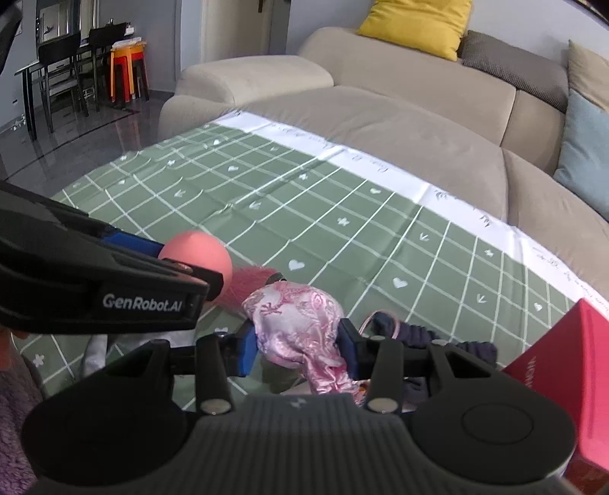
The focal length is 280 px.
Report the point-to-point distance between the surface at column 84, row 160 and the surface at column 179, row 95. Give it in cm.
~102.8cm
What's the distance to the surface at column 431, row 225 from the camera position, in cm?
~34.8cm
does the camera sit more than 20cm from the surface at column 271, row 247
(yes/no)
yes
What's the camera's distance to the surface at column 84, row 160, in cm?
~125.9cm
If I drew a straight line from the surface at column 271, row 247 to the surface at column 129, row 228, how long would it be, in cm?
~16.8cm
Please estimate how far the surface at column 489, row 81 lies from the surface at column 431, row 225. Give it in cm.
~91.3cm
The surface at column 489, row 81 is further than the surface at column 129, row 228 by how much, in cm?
~46.0cm
